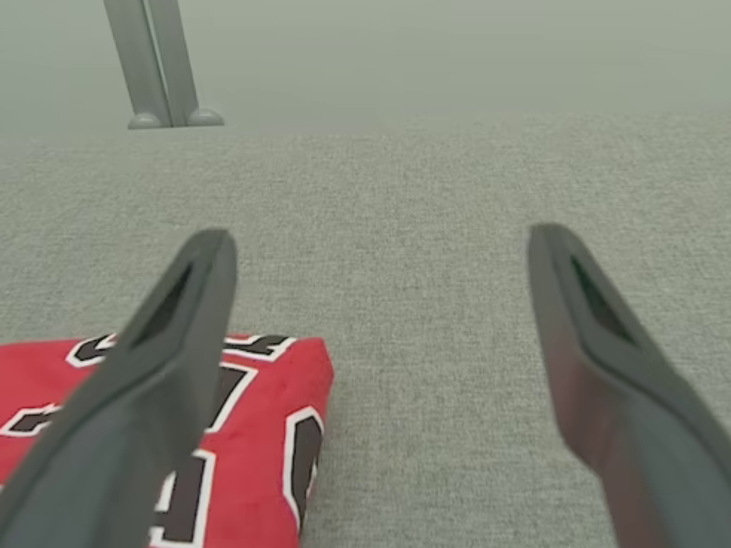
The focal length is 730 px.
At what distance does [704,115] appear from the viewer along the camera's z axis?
1.428 ft

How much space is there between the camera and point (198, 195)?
1.220 feet

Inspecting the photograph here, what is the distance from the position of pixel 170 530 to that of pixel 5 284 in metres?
0.190

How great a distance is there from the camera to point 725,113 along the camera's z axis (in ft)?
1.439

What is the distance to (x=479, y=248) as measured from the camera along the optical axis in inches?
12.66

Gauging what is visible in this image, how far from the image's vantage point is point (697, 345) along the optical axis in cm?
27.0

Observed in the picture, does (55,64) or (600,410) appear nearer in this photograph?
(600,410)

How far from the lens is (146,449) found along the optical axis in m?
0.078

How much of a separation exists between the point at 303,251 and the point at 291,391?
0.114 meters

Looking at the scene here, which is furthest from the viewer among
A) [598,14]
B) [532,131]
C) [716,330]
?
[598,14]

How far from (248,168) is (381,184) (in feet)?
0.249

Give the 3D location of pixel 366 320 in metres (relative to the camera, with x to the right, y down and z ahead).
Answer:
(0.000, 0.017, 0.287)

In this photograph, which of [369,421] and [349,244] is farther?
[349,244]

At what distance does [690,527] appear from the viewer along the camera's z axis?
0.224 feet

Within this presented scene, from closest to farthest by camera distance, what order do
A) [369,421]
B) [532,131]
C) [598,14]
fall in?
[369,421], [532,131], [598,14]

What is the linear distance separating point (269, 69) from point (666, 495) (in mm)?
743

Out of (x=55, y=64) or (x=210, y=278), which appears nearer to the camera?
(x=210, y=278)

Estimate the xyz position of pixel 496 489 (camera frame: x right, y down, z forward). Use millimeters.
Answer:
(39, 64, 228)

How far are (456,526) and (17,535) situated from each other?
17.3 centimetres

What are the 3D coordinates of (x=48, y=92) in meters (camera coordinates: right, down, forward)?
(-0.347, -0.198, 0.777)

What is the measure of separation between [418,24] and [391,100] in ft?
0.286

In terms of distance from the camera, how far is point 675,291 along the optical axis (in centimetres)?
29.3

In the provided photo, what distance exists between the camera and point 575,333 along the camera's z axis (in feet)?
0.287
